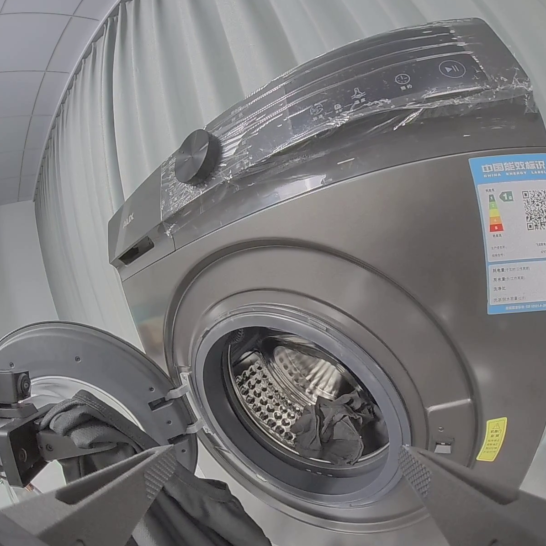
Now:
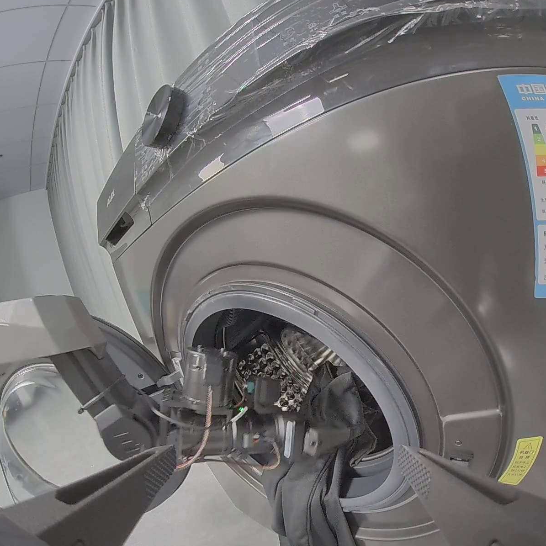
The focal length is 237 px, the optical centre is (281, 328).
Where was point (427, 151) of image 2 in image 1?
[412, 214]
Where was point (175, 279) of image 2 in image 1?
[193, 299]
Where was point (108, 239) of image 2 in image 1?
[121, 259]
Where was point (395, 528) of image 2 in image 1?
[392, 519]
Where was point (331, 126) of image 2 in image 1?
[344, 191]
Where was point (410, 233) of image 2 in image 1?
[398, 271]
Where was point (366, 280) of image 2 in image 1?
[365, 304]
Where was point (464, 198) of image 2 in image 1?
[436, 247]
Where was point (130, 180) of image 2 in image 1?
[155, 208]
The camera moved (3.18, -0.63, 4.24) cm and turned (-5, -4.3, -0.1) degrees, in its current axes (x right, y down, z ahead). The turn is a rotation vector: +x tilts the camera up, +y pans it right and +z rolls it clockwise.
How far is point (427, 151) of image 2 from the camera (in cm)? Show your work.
Same point in image 1: (412, 214)
Lens distortion: too large to triangulate
Depth by eye ≈ 8.5 cm
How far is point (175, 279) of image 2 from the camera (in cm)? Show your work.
Same point in image 1: (193, 299)
Lens distortion: too large to triangulate
Depth by eye ≈ 26.4 cm
